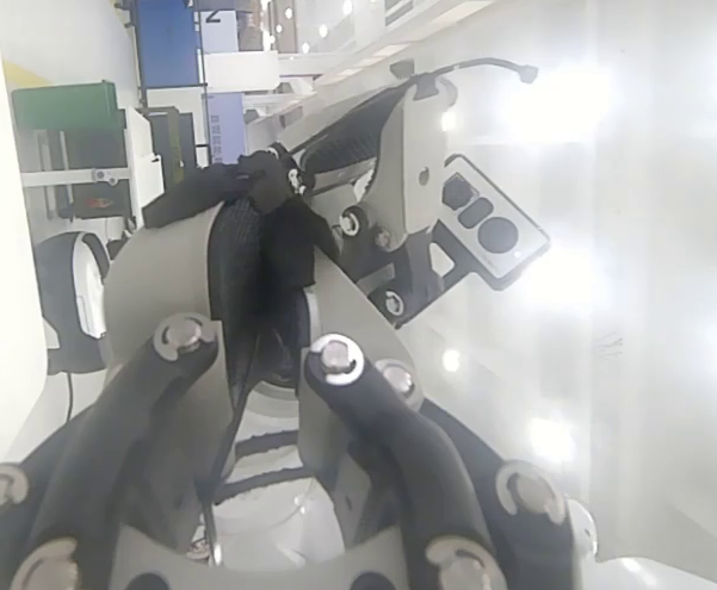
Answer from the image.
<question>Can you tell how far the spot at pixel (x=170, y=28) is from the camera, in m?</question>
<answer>5.364 meters</answer>
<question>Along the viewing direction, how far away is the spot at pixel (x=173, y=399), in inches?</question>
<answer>3.3 inches</answer>
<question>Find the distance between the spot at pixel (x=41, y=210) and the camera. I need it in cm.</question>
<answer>257.9 centimeters</answer>
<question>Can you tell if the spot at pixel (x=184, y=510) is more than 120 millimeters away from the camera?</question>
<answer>No</answer>
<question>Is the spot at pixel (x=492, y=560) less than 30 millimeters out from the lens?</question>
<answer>No</answer>
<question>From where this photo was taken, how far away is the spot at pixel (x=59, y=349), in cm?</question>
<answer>245.2 centimeters</answer>
